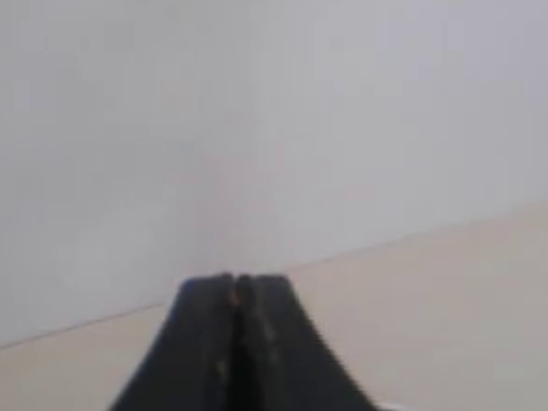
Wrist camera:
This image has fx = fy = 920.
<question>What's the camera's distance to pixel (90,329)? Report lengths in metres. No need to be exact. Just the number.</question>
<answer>0.78</answer>
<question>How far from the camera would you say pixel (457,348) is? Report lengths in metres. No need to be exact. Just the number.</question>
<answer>0.76</answer>
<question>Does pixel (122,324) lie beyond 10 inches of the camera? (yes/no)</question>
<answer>yes</answer>
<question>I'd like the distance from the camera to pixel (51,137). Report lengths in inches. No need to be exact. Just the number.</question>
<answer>28</answer>
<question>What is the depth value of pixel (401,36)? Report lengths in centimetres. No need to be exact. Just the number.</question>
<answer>85</answer>
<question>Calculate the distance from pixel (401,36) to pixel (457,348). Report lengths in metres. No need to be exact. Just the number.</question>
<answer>0.28</answer>
